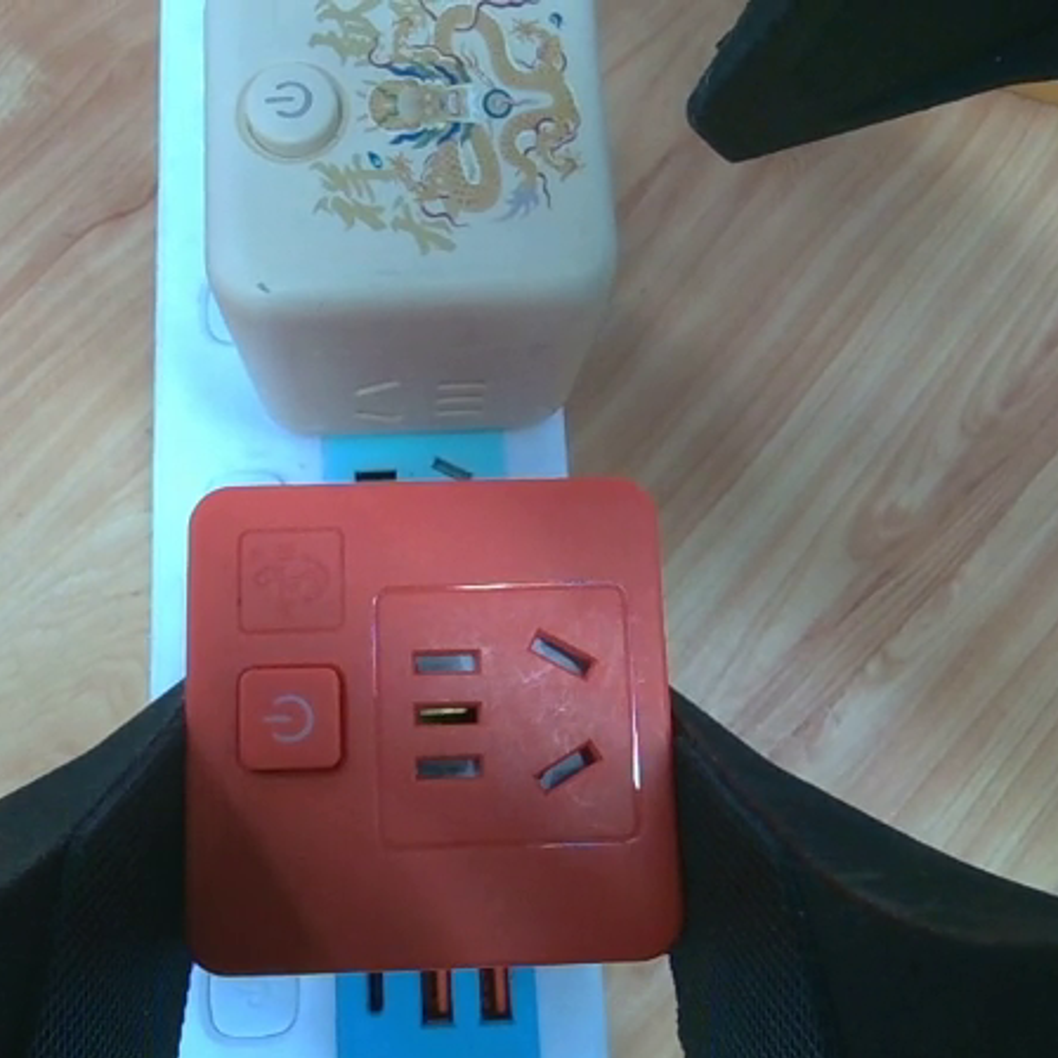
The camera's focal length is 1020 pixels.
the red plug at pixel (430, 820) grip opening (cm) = 5.6
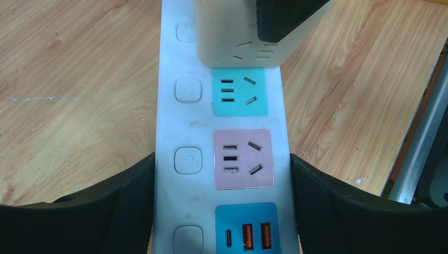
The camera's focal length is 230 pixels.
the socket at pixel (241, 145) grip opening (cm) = 3.3
